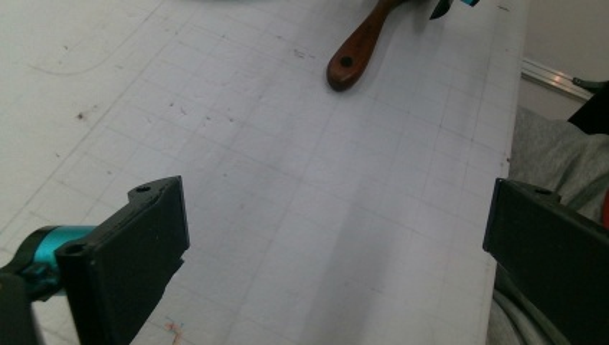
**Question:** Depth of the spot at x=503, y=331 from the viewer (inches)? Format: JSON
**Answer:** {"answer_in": 10.2}

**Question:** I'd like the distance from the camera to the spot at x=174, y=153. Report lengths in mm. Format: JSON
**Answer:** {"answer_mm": 184}

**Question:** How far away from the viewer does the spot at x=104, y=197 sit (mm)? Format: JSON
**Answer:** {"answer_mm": 168}

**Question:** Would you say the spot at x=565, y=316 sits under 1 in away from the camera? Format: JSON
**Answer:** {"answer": false}

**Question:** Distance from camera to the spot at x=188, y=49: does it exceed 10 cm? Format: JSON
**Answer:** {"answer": true}

